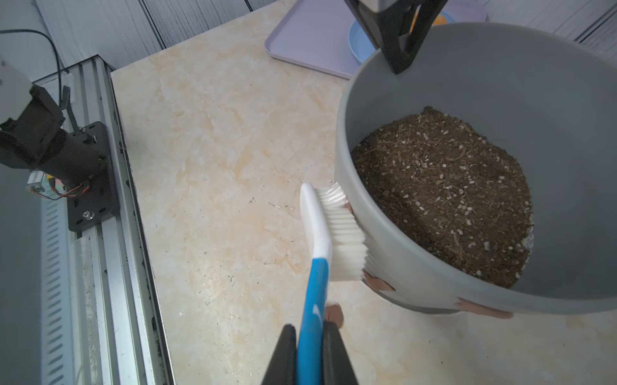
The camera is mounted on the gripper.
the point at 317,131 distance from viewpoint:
354 mm
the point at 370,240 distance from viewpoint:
122 mm
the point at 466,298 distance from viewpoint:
101 mm
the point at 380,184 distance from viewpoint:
192 mm
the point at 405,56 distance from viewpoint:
163 mm
